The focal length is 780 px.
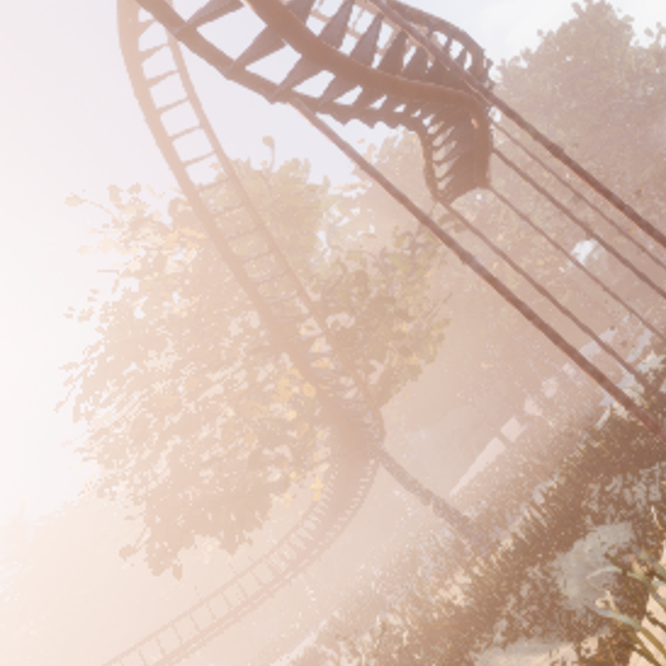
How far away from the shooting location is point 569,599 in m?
16.8

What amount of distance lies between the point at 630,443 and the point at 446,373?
52005mm

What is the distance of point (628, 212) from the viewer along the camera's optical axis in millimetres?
10324

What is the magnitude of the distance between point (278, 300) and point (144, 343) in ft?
18.6

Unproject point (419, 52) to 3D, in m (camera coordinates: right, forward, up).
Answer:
(1.50, 13.28, 5.02)

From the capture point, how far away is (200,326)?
1159 inches

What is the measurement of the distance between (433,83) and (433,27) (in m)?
1.08

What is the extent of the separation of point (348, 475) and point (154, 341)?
10701 mm

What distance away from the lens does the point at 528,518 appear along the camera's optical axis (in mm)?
22272

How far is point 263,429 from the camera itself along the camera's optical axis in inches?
1176

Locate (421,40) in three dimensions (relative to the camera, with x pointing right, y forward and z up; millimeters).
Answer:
(1325, 11370, 4503)

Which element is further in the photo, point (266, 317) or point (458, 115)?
point (266, 317)

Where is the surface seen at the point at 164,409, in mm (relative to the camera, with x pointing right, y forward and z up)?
(-5589, 30592, -2338)

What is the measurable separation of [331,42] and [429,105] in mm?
4448

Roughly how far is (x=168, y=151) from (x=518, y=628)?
16.4 metres

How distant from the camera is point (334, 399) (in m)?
30.7

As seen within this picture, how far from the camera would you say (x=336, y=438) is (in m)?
36.6

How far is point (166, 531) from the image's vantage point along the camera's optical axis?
3168 centimetres

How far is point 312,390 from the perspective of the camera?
2855 cm
